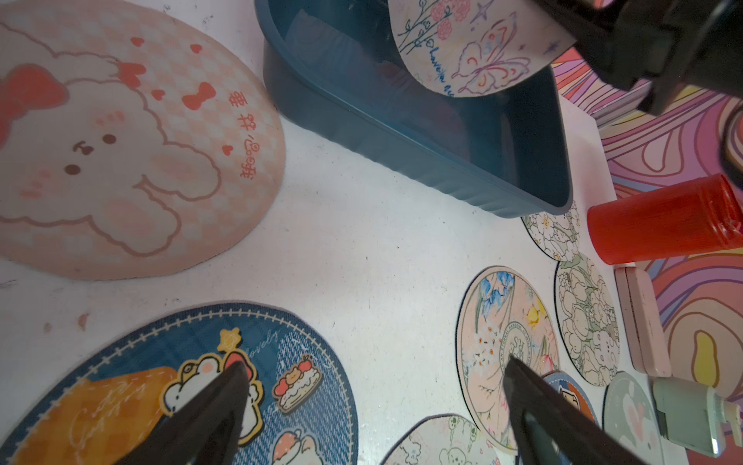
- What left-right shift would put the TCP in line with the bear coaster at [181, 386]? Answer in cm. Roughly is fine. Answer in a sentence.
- The lateral move that lines the hand up with the bear coaster at [181, 386] is 11 cm to the left.
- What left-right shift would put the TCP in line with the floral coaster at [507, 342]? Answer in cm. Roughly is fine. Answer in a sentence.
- The lateral move that lines the hand up with the floral coaster at [507, 342] is 15 cm to the right.
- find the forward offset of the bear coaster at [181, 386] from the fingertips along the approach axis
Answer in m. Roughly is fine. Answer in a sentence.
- The approach-axis offset between the TCP and the bear coaster at [181, 386] is 0.03 m.
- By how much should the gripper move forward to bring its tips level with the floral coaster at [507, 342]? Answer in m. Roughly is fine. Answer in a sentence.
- The floral coaster at [507, 342] lies ahead of the gripper tips, along the gripper axis, by 0.14 m.
